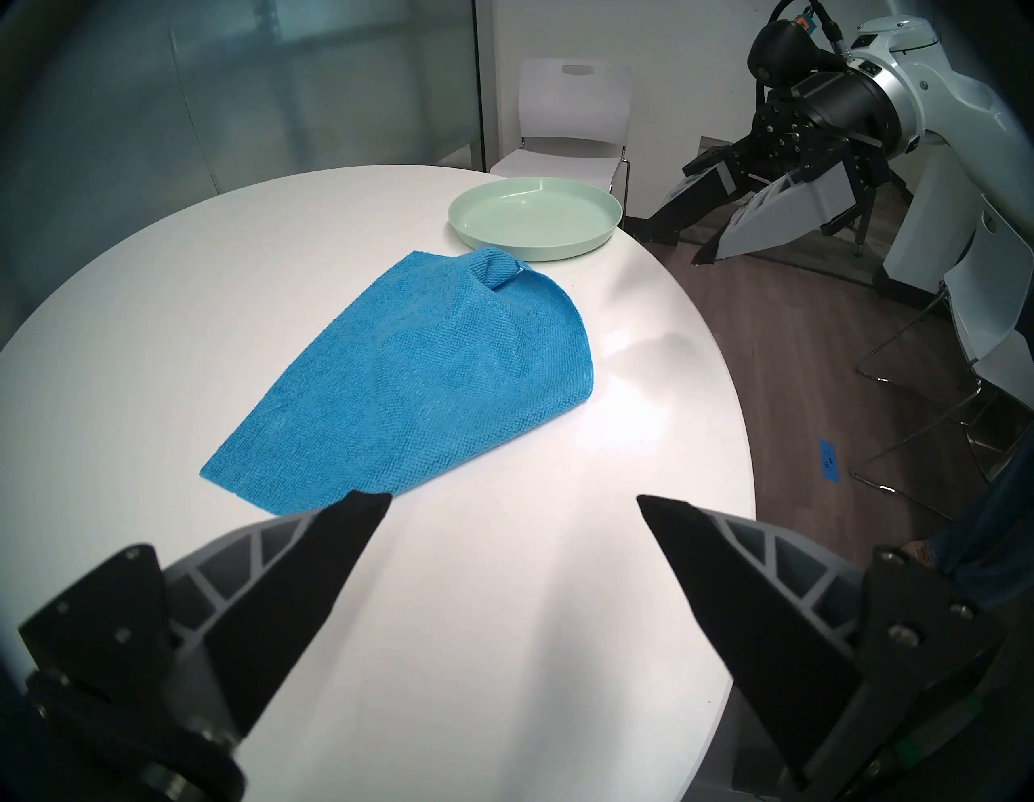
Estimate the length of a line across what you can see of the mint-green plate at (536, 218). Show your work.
Actual size ≈ 18.3 cm
Edge pixels: (448, 217), (619, 220)
Size in the image = √((619 - 448)² + (220 - 217)²) = 171 px
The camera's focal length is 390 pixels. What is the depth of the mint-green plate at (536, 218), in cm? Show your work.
Depth = focal length × actual size / size in the image = 390 × 18.3 / 171 = 41.7 cm
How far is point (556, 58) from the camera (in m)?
1.393
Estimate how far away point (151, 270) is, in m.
0.411
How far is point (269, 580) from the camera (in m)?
0.064
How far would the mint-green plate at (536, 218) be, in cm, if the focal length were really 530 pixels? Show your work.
Depth = focal length × actual size / size in the image = 530 × 18.3 / 171 = 56.7 cm
